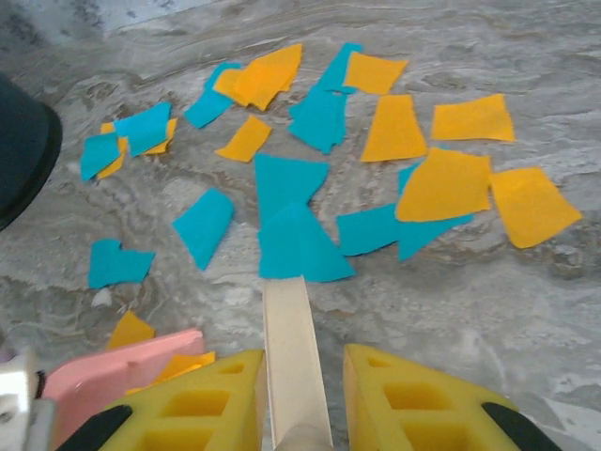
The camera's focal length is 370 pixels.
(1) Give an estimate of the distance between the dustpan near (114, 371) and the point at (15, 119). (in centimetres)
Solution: ~31.5 cm
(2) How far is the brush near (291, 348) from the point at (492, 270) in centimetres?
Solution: ~16.9 cm
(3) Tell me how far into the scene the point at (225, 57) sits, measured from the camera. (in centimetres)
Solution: ~43.6 cm
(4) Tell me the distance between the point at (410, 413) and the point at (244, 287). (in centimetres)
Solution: ~24.5 cm
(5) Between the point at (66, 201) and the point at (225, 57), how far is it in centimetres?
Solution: ~24.4 cm
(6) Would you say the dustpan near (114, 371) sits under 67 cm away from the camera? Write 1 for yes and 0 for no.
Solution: 1
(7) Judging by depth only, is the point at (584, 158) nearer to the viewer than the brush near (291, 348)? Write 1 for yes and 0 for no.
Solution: 0
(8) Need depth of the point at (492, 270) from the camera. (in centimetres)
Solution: ~25.1 cm
